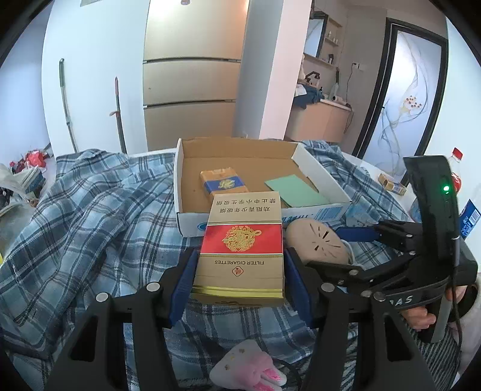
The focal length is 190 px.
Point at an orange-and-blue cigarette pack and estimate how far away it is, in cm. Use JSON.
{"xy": [224, 183], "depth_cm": 25.6}
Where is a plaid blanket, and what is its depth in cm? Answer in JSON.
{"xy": [90, 229], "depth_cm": 15.7}
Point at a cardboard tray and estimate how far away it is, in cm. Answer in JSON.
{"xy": [192, 217], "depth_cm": 18.0}
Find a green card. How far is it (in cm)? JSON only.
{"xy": [296, 191], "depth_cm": 29.4}
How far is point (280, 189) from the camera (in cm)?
29.4
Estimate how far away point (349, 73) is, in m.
1.42
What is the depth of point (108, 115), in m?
1.04
